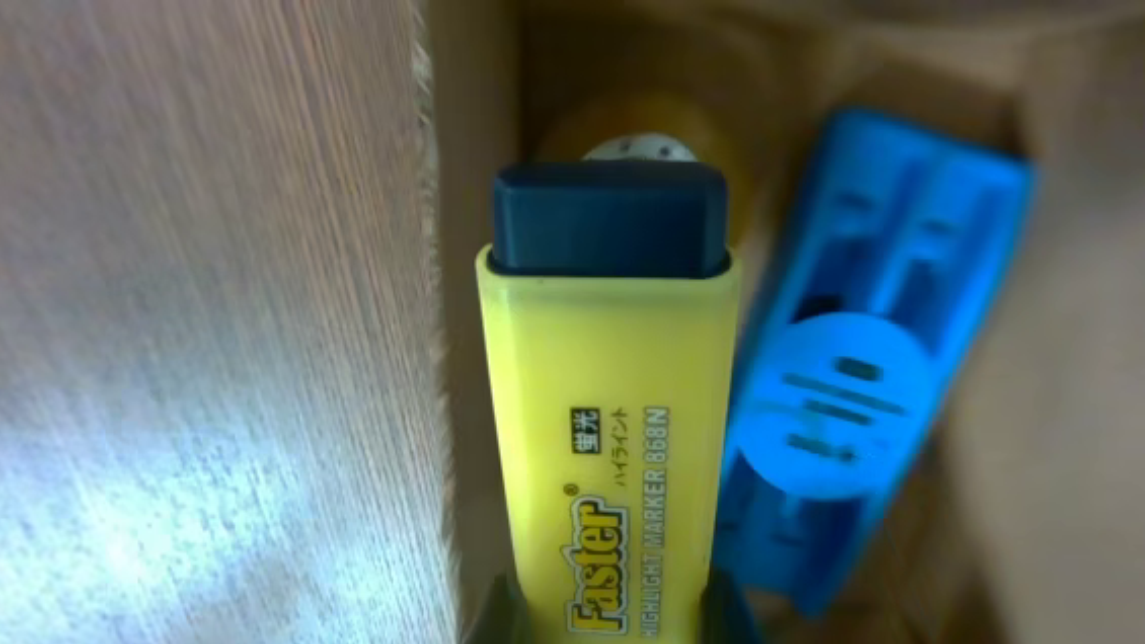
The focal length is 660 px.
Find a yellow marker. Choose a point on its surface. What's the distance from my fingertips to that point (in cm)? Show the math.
Where the fingertips would meet: pixel (617, 603), depth ~ 9.5 cm
Yellow marker: pixel (608, 274), depth ~ 6.5 cm
Ahead = object depth - fingertip depth = 6.5 - 9.5 = -3.0 cm
Right of the fingertips ~ -0.1 cm
Down from the fingertips ~ -4.4 cm
Distance = sqrt(ahead**2 + right**2 + down**2) = sqrt((-3.0)**2 + (-0.1)**2 + (-4.4)**2) = 5.3 cm
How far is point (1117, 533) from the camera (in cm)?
13.9
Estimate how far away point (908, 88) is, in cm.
17.3
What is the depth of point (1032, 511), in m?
0.166
